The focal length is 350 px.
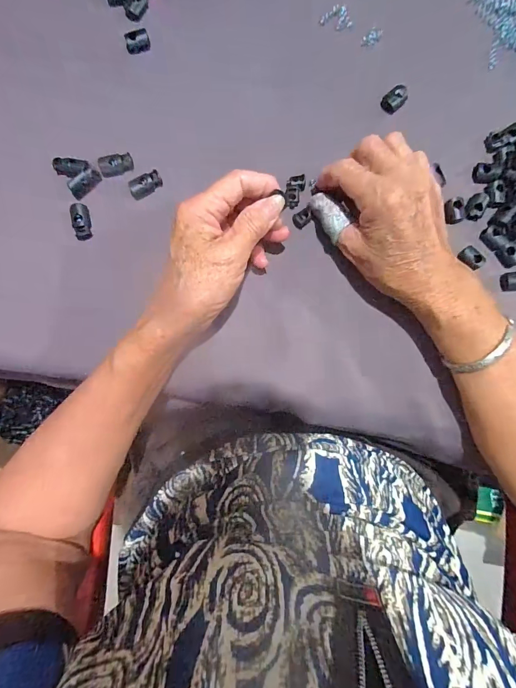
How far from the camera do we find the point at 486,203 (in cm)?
30.0

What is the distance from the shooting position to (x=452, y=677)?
0.555ft

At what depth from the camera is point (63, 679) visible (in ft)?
0.559

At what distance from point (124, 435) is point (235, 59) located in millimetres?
649

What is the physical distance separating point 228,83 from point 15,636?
0.749 metres

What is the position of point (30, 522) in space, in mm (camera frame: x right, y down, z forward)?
(-174, 136, 266)

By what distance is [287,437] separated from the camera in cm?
31.6

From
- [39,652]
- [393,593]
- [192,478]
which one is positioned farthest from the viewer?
[192,478]

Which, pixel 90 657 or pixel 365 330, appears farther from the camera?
pixel 365 330

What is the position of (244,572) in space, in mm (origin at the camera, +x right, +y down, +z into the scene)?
(-8, 134, 204)

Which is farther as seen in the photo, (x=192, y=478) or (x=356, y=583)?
(x=192, y=478)

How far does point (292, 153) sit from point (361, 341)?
0.513 meters

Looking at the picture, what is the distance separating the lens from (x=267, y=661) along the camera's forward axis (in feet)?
0.535

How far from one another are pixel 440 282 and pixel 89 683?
31.2cm

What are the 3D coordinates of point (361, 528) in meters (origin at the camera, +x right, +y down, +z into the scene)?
(0.076, 0.135, 0.255)

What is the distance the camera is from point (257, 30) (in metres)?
0.585

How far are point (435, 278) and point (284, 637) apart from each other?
0.238m

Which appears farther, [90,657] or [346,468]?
[346,468]

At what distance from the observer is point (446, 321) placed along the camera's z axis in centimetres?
25.5

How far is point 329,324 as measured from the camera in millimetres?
303

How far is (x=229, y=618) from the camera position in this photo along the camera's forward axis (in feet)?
0.591

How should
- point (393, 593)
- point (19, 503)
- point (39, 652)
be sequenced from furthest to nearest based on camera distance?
point (19, 503)
point (393, 593)
point (39, 652)

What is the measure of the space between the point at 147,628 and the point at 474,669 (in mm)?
170
